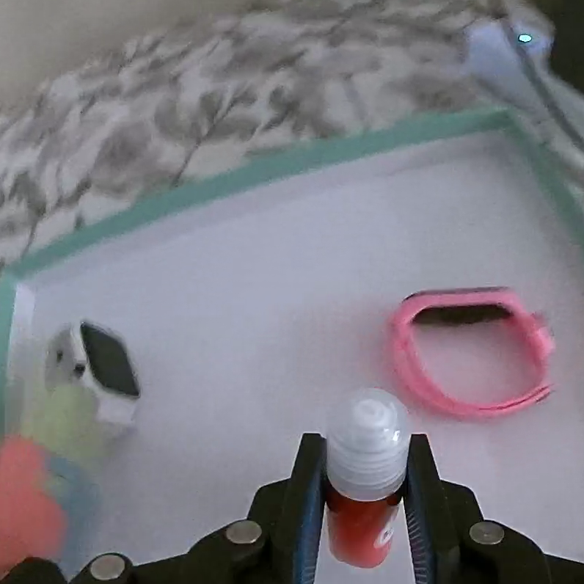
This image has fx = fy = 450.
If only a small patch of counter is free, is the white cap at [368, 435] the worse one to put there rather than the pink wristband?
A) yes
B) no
B)
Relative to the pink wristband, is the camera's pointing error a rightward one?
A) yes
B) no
B)
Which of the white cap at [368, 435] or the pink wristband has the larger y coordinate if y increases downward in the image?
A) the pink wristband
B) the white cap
B)
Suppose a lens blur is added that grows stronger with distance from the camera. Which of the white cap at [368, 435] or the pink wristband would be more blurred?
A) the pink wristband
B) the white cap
A)
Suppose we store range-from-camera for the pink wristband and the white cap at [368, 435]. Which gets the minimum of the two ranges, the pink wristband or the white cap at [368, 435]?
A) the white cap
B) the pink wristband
A)
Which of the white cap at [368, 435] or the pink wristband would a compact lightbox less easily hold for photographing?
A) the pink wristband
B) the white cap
A)
